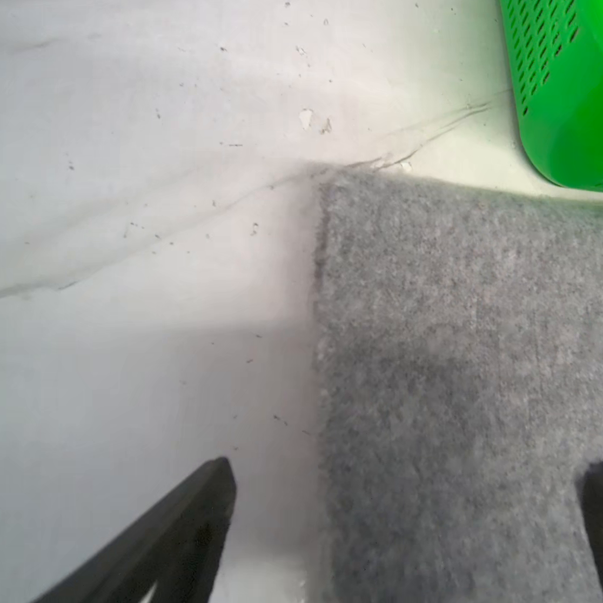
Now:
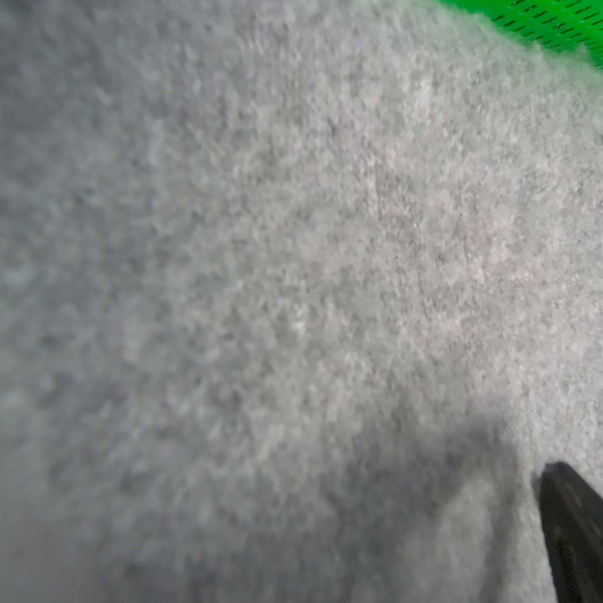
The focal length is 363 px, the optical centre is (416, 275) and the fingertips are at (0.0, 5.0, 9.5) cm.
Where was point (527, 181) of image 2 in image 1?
[592, 308]
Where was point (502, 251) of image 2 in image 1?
[568, 356]
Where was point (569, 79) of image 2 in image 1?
out of view
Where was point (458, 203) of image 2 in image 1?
[532, 323]
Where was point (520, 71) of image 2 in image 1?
[588, 233]
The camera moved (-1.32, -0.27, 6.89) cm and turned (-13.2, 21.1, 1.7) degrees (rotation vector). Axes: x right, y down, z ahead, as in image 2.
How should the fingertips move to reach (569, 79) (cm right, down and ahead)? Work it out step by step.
Match in image 1: out of view, so can't triangulate
Depth by eye ~ 16.0 cm
Right of the camera ~ 6.8 cm
Down from the camera ~ -8.1 cm
Offset = (right, down, depth) - fingertips = (6.8, -8.1, 16.0) - (0.0, 5.0, 9.5) = (6.8, -13.1, 6.5) cm
Between the fingers? no
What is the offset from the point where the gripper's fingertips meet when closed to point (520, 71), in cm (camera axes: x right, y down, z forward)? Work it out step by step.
Match in image 1: (588, 233)
Lens distortion: small, but non-square pixels can throw off triangulation
Depth by eye ~ 13.8 cm
Right of the camera ~ 4.0 cm
Down from the camera ~ -7.3 cm
Offset = (right, down, depth) - fingertips = (4.0, -7.3, 13.8) - (0.0, 5.0, 9.5) = (4.0, -12.3, 4.3) cm
Between the fingers? no
